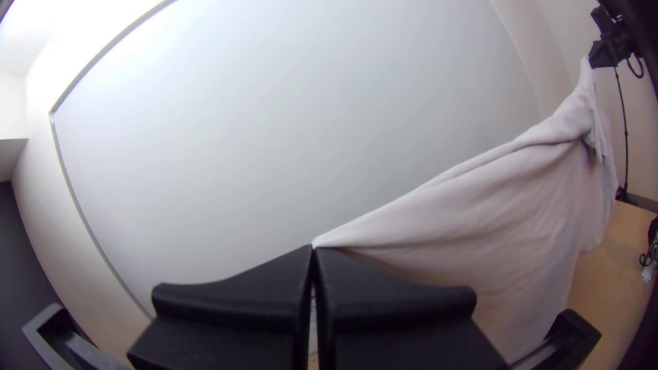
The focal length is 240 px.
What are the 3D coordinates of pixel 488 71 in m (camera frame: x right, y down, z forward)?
(0.661, -0.443, 0.620)

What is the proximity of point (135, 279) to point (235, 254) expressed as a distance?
38.8cm

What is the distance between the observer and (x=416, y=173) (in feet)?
2.081

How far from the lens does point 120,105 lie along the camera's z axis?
49.2 centimetres

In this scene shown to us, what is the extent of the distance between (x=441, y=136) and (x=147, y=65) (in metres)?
0.900

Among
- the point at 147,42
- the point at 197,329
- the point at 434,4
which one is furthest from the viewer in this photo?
the point at 434,4

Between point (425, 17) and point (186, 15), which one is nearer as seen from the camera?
point (186, 15)

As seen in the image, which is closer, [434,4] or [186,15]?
[186,15]

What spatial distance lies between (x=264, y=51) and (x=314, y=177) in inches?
14.24

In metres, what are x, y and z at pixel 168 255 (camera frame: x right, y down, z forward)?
(-0.420, 0.193, 0.578)

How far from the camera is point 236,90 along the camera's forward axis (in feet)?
1.779

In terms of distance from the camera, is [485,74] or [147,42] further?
[485,74]

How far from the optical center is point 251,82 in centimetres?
54.4

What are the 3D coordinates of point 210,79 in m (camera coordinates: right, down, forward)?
(-0.266, -0.286, 0.528)

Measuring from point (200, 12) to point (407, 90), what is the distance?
65.0cm

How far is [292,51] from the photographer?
54.3 centimetres

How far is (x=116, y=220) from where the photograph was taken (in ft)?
1.760

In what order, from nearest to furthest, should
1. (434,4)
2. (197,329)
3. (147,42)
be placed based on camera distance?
(197,329) → (147,42) → (434,4)

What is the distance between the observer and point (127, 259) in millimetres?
558

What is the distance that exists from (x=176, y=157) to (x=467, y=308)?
25.52 inches

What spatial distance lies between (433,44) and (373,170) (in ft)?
1.550

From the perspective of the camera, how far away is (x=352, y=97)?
0.579 m

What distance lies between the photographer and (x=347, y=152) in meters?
0.601
